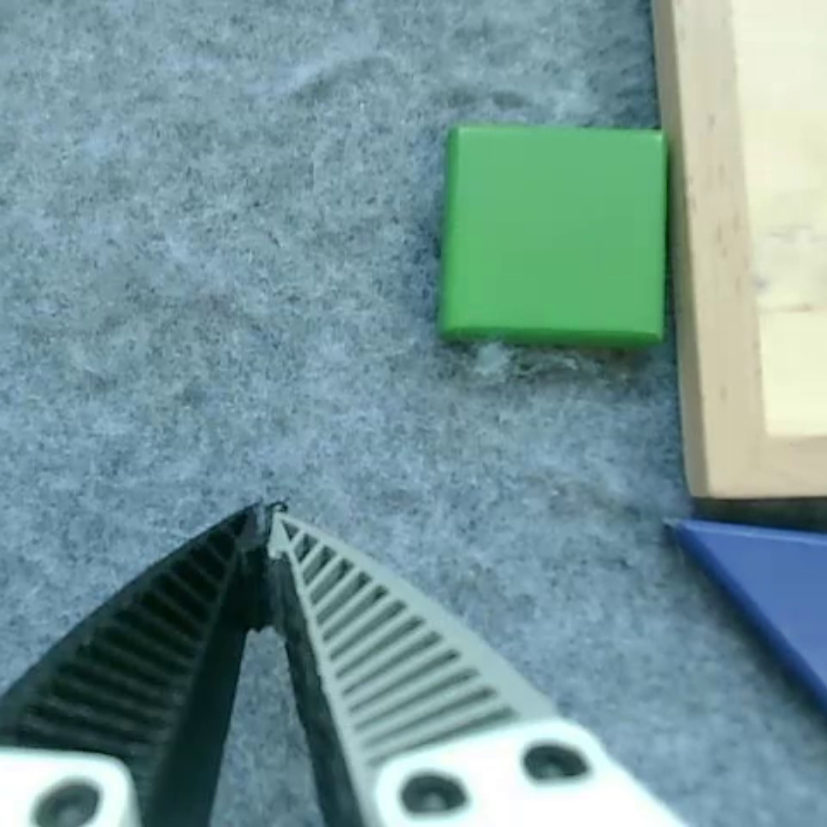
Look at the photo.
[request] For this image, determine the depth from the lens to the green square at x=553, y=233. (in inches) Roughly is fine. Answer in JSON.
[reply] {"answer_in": 5}
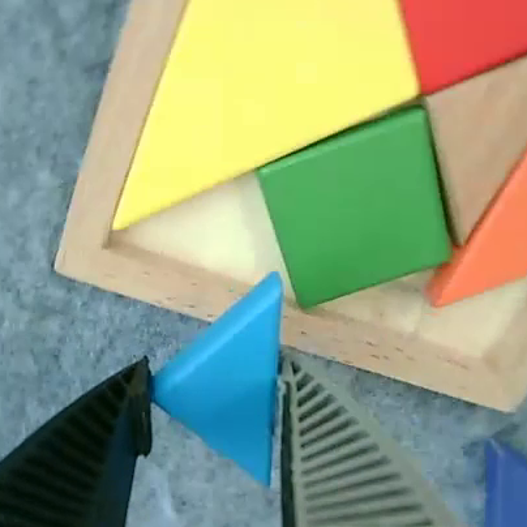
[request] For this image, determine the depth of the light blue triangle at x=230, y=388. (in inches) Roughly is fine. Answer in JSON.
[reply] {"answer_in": 5}
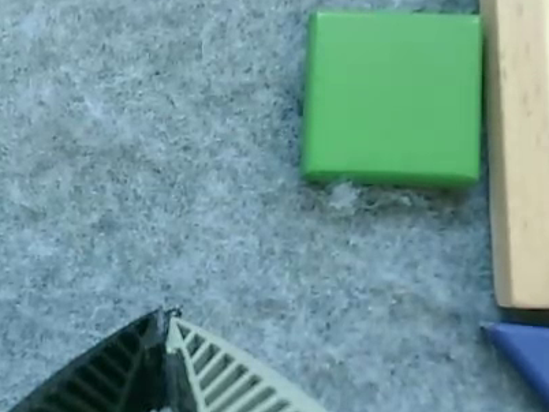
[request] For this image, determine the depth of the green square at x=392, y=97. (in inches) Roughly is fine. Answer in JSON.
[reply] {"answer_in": 5}
